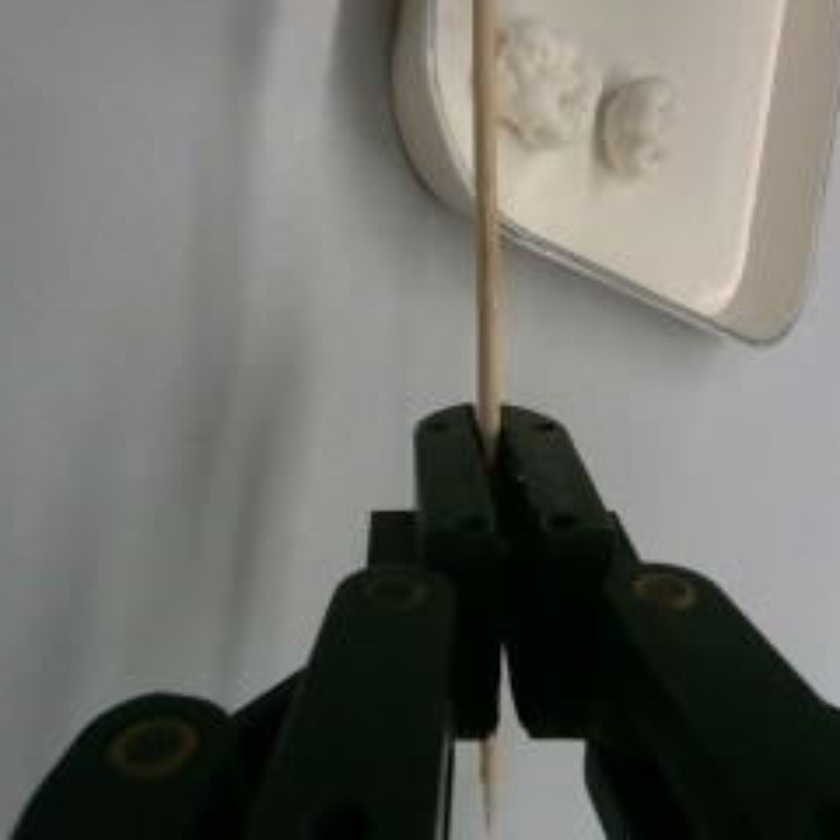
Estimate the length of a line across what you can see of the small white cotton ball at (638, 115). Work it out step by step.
Physical size ≈ 2.0 cm
Edge pixels: (638, 82), (638, 176)
Size in the image = 176 - 82 = 94 px
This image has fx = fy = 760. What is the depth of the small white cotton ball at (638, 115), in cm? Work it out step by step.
Depth = focal length * physical size / size in the image = 760 * 2.0 / 94 = 16.2 cm
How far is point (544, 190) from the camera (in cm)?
16.3
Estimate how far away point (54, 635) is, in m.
0.107
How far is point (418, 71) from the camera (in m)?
0.122
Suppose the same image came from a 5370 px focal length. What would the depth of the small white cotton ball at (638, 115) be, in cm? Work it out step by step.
Depth = focal length * physical size / size in the image = 5370 * 2.0 / 94 = 114.3 cm
